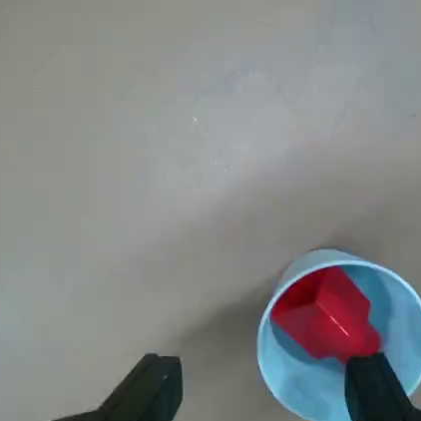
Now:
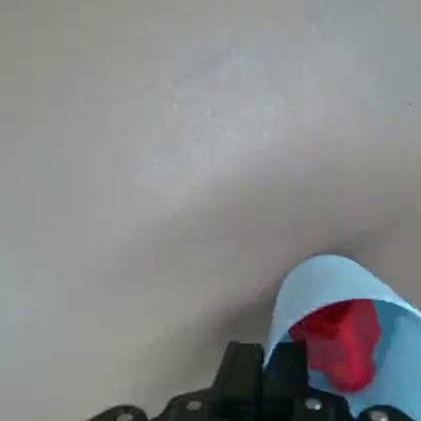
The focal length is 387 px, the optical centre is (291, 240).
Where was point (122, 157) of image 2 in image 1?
[145, 164]
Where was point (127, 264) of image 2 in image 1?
[148, 264]
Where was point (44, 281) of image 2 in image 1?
[72, 279]
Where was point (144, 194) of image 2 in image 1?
[165, 198]
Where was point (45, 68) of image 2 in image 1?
[77, 84]
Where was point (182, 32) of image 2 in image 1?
[201, 50]
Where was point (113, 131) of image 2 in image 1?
[137, 140]
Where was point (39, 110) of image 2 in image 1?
[71, 121]
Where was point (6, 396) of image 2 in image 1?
[36, 385]
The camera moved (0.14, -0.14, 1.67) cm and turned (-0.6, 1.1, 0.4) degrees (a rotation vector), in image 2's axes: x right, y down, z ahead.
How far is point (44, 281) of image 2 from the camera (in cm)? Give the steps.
Match in image 1: (72, 279)
Lens distortion: small
With the camera's turn undone = (72, 279) rotated by (0.6, -1.1, -0.4) degrees = (63, 277)
Shift in x = 63 - 44 = 19 px
Pixels from centre = 63 - 291 = -228 px
Depth = (focal length · move right - pixels from centre · move ahead) / shift = (387 · 0.14 - (-228) · 1.67) / 19 = (54.18 - (-380.76)) / 19 = 434.94 / 19 = 22.9 cm
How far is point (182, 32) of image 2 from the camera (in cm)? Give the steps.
Match in image 1: (201, 50)
Lens distortion: small
With the camera's turn undone = (201, 50) rotated by (0.6, -1.1, -0.4) degrees = (191, 45)
Shift in y = 45 - 32 = 13 px
Pixels from centre = 45 - 240 = -195 px
Depth = (focal length · move down - pixels from centre · move ahead) / shift = (387 · (-0.14) - (-195) · 1.67) / 13 = (-54.18 - (-325.65)) / 13 = 271.47 / 13 = 20.9 cm
